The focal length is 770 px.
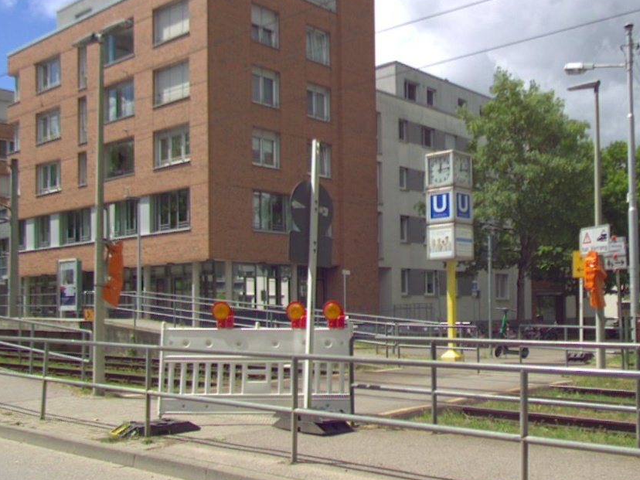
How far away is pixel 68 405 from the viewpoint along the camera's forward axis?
9.98 meters

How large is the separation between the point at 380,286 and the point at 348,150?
8.31 meters

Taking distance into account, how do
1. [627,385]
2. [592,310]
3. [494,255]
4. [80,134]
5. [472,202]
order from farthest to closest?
[592,310]
[80,134]
[494,255]
[472,202]
[627,385]

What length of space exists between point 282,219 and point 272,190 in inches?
58.9

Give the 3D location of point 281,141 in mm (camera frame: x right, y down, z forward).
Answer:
(-1717, -4464, 36376)

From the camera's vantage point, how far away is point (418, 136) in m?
46.3

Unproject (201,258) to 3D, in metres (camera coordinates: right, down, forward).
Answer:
(-5.02, 0.80, 33.13)

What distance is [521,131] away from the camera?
4135cm

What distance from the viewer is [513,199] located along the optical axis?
35600 millimetres

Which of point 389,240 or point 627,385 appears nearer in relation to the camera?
point 627,385

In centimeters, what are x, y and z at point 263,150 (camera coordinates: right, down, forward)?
(-257, -398, 3584)

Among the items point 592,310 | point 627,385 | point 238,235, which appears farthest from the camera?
point 592,310

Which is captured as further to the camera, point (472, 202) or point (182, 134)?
point (182, 134)

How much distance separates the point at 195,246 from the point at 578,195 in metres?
18.0

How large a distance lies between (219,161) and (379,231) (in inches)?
498

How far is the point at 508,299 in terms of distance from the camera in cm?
5277

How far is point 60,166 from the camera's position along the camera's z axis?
137 ft

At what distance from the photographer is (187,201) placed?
112ft

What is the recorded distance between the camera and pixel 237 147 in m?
34.4

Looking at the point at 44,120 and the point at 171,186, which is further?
the point at 44,120

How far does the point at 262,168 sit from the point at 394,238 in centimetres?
1132

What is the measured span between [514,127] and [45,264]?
25.7 meters

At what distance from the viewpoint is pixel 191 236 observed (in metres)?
33.6
